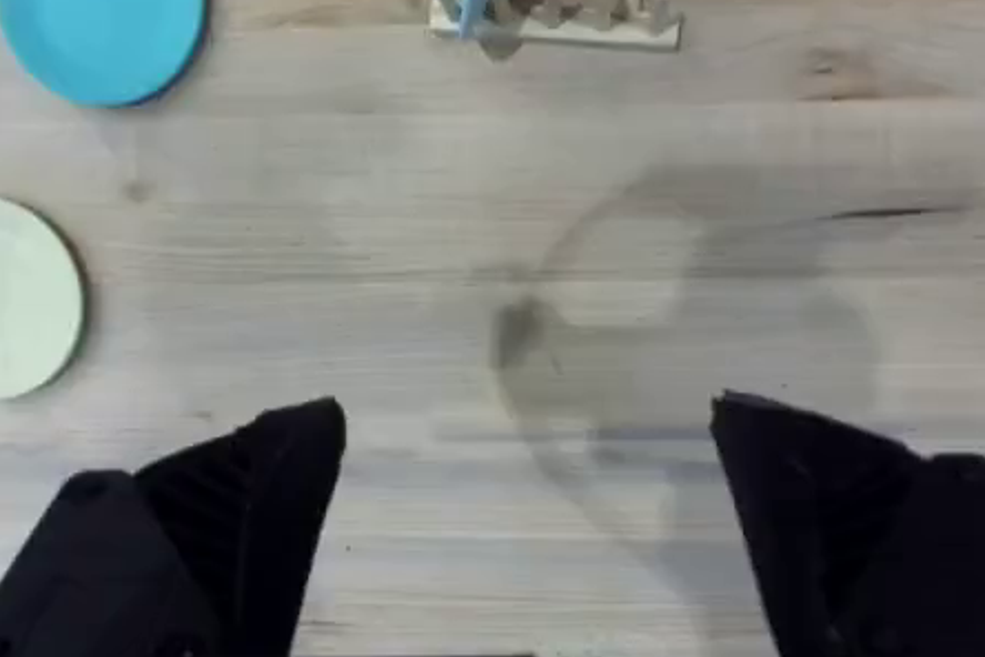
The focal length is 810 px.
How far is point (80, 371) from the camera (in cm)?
46.7
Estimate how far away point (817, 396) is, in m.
0.44
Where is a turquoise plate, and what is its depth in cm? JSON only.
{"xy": [105, 23], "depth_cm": 43.7}
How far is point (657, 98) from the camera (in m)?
0.42
